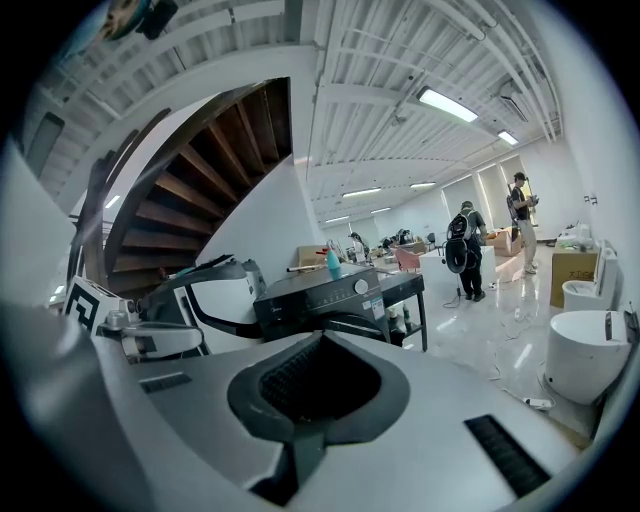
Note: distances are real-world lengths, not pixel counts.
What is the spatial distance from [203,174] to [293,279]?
123.5cm

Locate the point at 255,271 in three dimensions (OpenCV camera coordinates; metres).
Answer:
(-0.739, 0.150, 1.572)

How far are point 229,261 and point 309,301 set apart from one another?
0.642 m

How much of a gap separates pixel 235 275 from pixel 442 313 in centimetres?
251.9

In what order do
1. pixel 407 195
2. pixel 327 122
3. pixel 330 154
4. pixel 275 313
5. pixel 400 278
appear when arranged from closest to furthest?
pixel 275 313
pixel 400 278
pixel 327 122
pixel 330 154
pixel 407 195

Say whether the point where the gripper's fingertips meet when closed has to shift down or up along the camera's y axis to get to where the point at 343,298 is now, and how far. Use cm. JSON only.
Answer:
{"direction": "down", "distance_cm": 12.8}

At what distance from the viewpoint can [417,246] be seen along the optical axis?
160.55 inches

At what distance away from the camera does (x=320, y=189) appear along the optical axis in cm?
383.8

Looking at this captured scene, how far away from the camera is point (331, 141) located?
204.8cm

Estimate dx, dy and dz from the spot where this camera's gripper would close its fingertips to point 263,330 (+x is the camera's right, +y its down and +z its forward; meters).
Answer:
(-0.260, 0.274, 0.509)

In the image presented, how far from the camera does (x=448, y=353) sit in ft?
3.557

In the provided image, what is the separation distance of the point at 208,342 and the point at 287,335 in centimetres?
47.9

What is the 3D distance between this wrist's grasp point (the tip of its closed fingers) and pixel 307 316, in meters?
0.566

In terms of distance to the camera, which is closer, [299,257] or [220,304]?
[220,304]

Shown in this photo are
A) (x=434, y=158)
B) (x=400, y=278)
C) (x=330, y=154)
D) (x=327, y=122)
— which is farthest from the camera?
(x=434, y=158)

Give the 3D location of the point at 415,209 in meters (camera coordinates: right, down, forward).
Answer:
(3.600, -1.883, 5.193)

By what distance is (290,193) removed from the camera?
6.656 ft

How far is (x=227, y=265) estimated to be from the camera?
0.837 meters

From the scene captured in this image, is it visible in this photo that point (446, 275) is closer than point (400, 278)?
No

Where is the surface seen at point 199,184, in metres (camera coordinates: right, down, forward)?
(-1.191, -0.710, 1.134)

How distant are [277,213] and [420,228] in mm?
5459

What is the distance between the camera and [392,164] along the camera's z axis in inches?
122.66

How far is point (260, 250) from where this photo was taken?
1.930 metres

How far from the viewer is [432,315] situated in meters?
1.822

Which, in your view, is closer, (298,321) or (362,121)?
(298,321)

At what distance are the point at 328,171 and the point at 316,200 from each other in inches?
69.12

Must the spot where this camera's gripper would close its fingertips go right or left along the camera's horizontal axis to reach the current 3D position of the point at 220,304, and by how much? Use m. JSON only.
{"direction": "left", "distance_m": 0.547}
